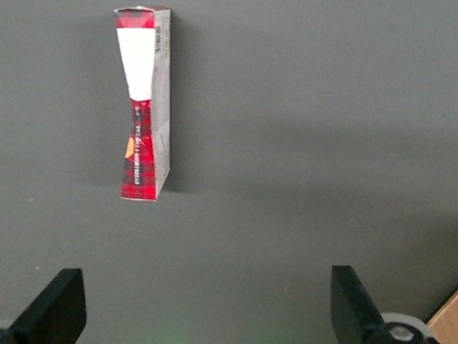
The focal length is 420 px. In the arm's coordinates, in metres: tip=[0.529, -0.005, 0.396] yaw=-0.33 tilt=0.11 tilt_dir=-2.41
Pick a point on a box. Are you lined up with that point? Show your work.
Box: at (141, 26)
Spot straight below the gripper: (241, 97)
Error right in the image ≈ -0.096 m
Error up in the image ≈ 0.090 m
Image right, in the arm's axes = (cos(yaw), sin(yaw)) = (cos(-0.33), sin(-0.33)) = (0.946, -0.324)
Image up, in the arm's axes = (-sin(yaw), cos(yaw)) = (0.324, 0.946)
Move = error right × image right + error up × image up = -0.096 × (0.946, -0.324) + 0.090 × (0.324, 0.946) = (-0.062, 0.116) m
New position = tip + move = (0.529, -0.005) + (-0.062, 0.116) = (0.467, 0.111) m
Length of the move = √((-0.062)² + 0.116²) = 0.132 m
Lined up (within 0.02 m)? 0.132 ≥ 0.02, so no
